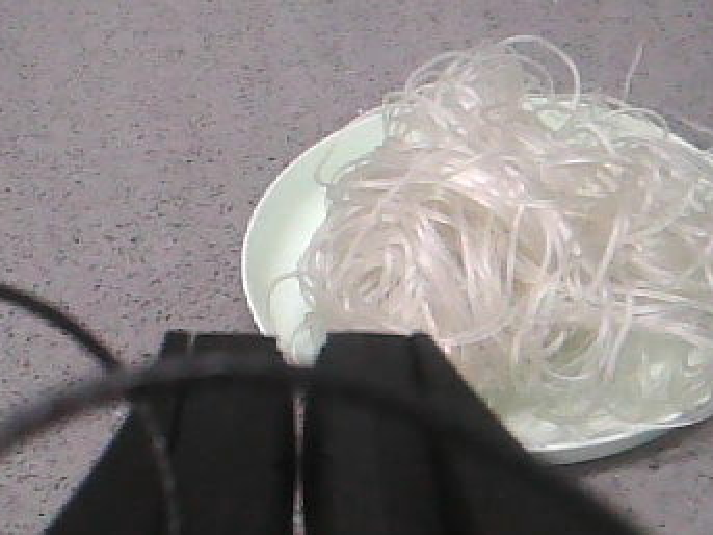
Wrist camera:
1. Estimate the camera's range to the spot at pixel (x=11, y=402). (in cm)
35.1cm.
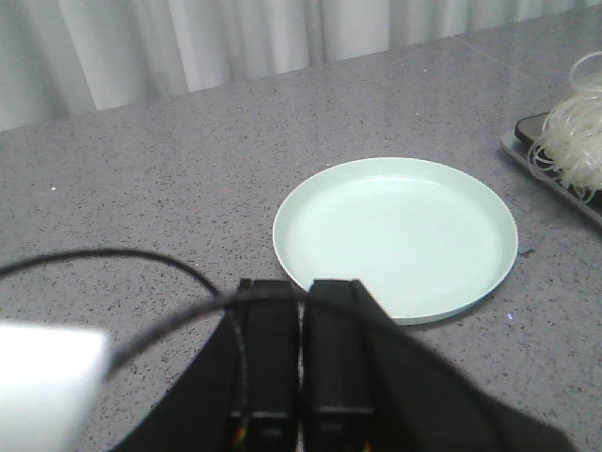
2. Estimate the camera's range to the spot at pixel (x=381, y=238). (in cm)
36.8cm.
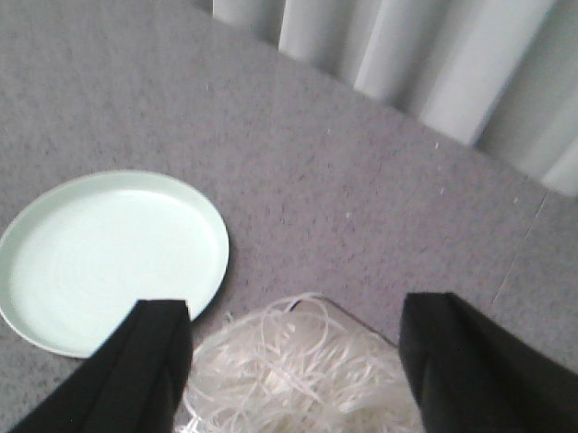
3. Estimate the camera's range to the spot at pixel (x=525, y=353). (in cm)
8.2cm.
